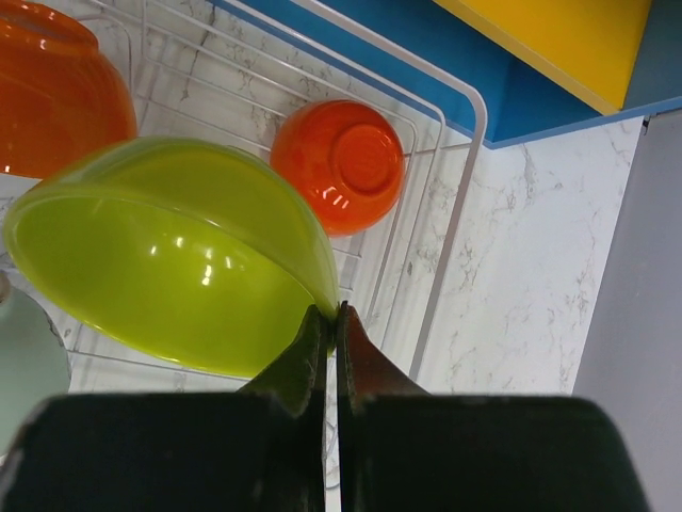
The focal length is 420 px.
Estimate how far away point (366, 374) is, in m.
0.085
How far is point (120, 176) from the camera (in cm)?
10.8
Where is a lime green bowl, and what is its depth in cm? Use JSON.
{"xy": [174, 244], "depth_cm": 18.1}
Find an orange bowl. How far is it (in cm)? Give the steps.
Location: (337, 149)
Opposite edges: (300, 109), (386, 212)
Apparent span = √((386 − 300)² + (212 − 109)²) = 134 px
Physical span ≈ 10.0 cm
Distance = focal length × physical span ÷ apparent span = 420 × 10.0 ÷ 134 = 31.3 cm
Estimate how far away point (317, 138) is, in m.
0.291
